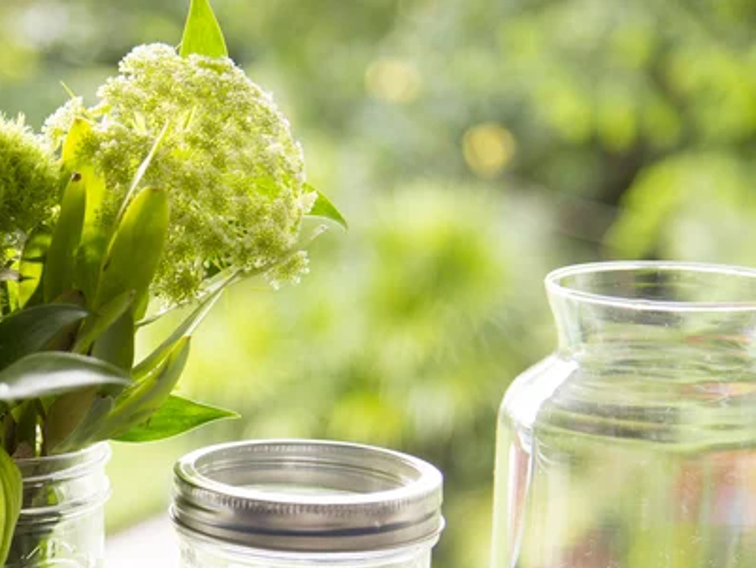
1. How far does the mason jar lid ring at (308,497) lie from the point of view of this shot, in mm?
738
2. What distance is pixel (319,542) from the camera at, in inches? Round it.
29
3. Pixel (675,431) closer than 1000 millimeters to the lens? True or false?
true
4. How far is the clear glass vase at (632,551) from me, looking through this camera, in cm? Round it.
80
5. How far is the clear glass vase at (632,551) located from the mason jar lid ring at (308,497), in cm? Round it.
14
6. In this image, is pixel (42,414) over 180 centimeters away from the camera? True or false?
false
